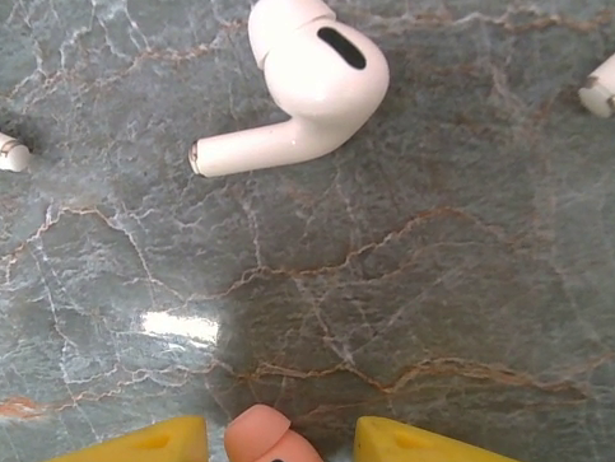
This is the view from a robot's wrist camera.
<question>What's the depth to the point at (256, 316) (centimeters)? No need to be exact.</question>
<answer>9</answer>
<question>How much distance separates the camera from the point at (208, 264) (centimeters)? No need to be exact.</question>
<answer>9</answer>
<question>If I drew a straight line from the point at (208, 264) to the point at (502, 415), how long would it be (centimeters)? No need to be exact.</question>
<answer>6</answer>
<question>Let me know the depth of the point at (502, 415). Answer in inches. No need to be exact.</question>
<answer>3</answer>
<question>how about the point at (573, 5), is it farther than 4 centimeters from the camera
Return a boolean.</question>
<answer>true</answer>
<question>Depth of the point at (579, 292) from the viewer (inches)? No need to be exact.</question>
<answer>3</answer>
